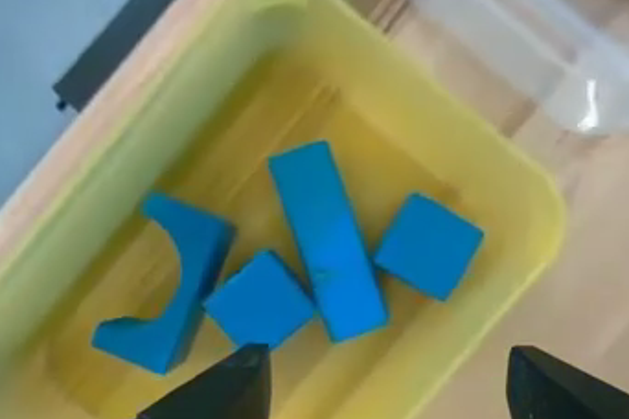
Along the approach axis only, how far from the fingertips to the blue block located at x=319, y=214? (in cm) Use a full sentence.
The fingertips would draw even with the blue block located at x=319, y=214 after a forward move of 12.3cm.
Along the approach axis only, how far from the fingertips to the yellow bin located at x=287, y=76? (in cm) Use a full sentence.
The fingertips would draw even with the yellow bin located at x=287, y=76 after a forward move of 15.5cm.
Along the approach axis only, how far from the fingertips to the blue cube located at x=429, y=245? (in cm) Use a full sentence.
The fingertips would draw even with the blue cube located at x=429, y=245 after a forward move of 10.8cm.
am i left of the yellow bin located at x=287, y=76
No
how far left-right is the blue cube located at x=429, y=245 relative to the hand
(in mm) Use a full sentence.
The left/right gap between the gripper fingers and the blue cube located at x=429, y=245 measures 19mm right.
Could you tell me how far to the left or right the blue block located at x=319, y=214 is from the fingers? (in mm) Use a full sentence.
With respect to the gripper tips, the lateral displacement of the blue block located at x=319, y=214 is 21mm left.
